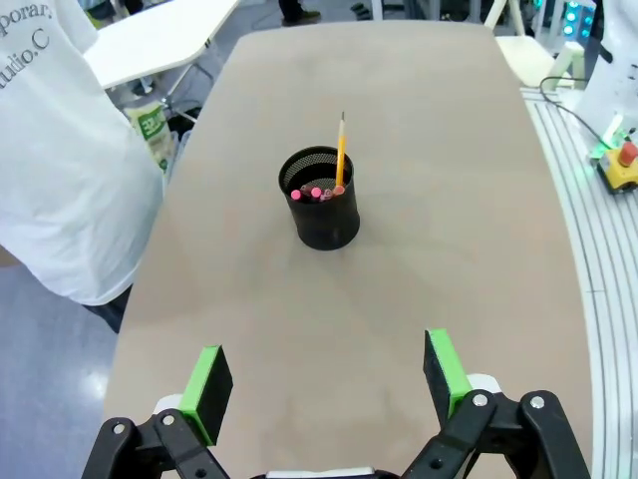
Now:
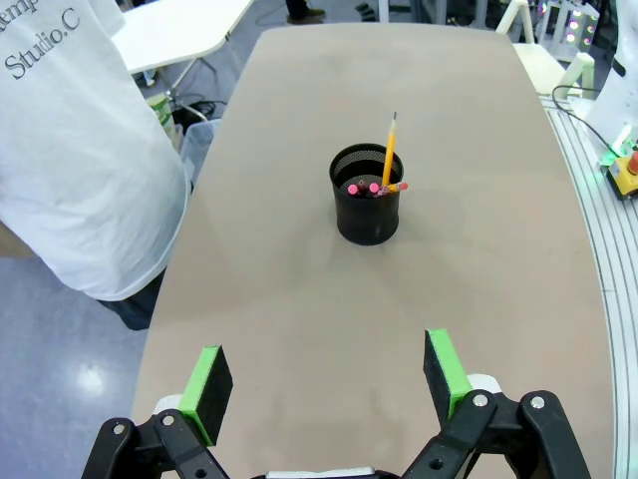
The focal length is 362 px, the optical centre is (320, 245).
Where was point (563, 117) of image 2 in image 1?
[551, 109]
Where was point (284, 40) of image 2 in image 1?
[261, 44]
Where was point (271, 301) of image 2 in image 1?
[232, 307]
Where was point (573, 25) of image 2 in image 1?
[570, 17]
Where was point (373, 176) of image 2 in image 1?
[329, 178]
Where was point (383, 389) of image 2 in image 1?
[338, 396]
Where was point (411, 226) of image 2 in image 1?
[372, 229]
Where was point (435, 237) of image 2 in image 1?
[398, 238]
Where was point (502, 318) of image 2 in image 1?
[468, 324]
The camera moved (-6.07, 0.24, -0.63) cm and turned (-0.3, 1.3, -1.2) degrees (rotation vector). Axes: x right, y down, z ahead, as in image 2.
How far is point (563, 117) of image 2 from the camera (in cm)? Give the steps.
Match in image 1: (551, 109)
Lens distortion: too large to triangulate
Depth by eye ~ 71.3 cm
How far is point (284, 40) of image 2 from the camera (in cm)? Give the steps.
Match in image 1: (261, 44)
Lens distortion: too large to triangulate
Depth by eye ~ 74.4 cm
